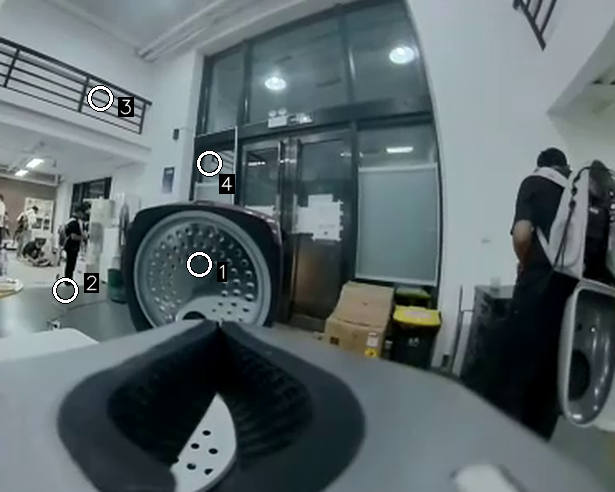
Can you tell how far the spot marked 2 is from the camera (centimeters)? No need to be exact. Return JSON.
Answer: {"result_cm": 266}
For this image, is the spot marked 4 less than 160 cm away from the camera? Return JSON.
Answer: {"result": false}
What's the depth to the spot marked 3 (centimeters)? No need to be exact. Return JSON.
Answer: {"result_cm": 273}
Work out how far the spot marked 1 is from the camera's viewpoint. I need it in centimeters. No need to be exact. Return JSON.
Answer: {"result_cm": 36}
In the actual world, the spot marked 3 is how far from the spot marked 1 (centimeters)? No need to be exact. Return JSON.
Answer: {"result_cm": 468}
